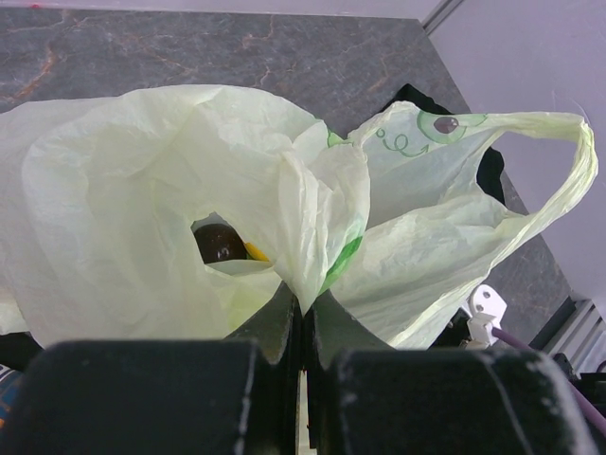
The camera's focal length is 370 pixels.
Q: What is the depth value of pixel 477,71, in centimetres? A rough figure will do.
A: 83
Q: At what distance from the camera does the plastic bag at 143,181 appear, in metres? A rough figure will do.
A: 0.17
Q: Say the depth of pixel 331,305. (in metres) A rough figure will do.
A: 0.10
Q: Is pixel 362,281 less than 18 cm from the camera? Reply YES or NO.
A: NO
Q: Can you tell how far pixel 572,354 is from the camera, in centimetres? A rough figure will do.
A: 71
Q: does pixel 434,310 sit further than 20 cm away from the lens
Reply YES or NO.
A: YES
